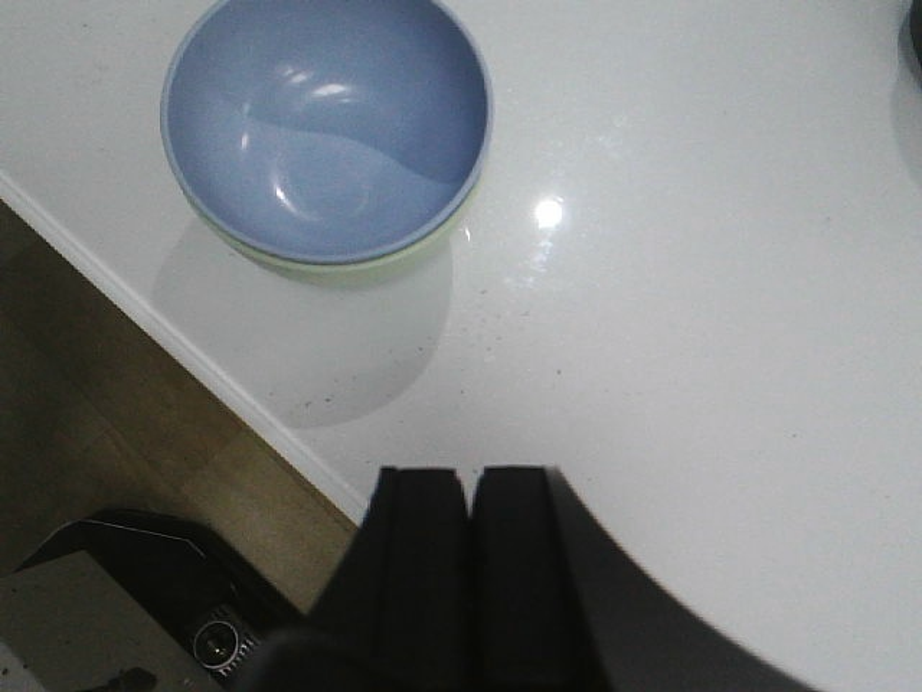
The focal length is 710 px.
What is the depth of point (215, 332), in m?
0.331
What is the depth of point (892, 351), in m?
0.347
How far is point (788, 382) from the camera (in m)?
0.338
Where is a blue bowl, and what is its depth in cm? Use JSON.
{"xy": [324, 123], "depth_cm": 35.2}
